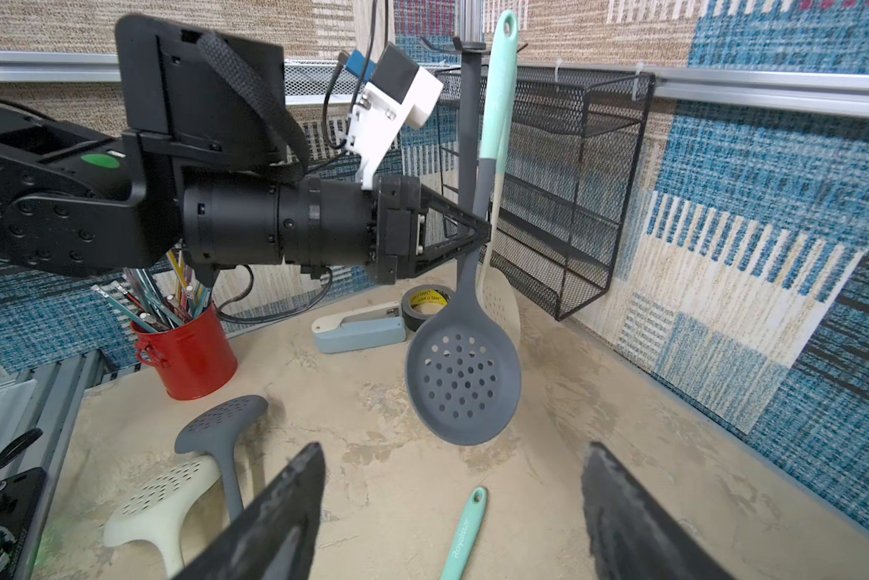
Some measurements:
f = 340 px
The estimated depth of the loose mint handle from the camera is 349mm.
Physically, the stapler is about 143mm in length.
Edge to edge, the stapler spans 65mm.
